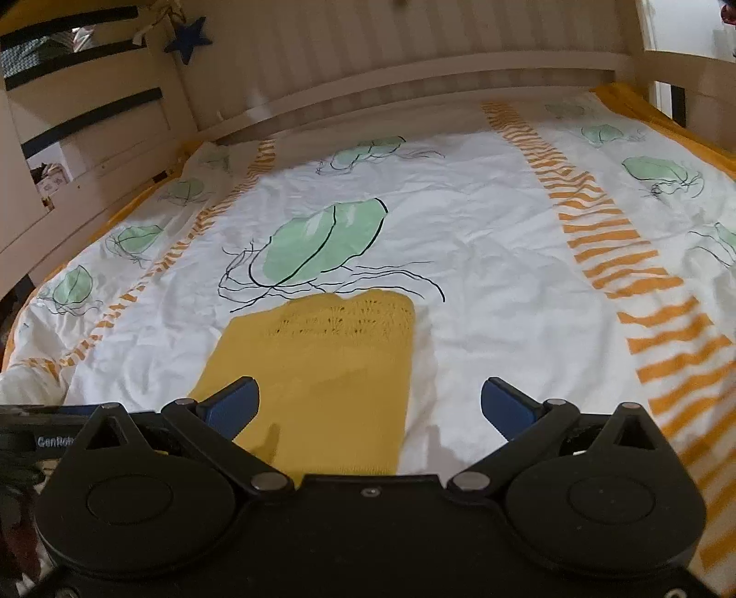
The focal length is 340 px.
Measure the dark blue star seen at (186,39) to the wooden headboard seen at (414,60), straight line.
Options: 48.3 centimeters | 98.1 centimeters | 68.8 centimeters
98.1 centimeters
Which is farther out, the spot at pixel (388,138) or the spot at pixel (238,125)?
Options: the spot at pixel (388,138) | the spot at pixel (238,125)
the spot at pixel (238,125)
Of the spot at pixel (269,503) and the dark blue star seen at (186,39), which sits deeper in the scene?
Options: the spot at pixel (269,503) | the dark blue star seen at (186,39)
the dark blue star seen at (186,39)
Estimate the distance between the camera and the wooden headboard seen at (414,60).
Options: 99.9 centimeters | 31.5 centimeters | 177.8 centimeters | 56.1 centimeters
99.9 centimeters
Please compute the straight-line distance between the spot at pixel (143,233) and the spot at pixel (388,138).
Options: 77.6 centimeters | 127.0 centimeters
77.6 centimeters
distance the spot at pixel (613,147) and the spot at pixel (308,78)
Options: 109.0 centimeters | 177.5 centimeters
109.0 centimeters
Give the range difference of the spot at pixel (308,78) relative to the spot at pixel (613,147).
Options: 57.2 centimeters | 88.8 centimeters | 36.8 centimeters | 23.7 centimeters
57.2 centimeters
